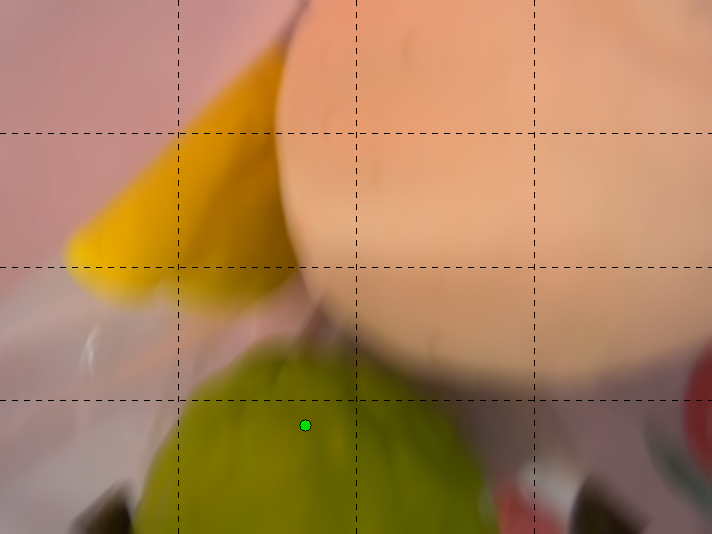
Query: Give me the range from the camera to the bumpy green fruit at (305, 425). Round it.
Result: 8 centimeters
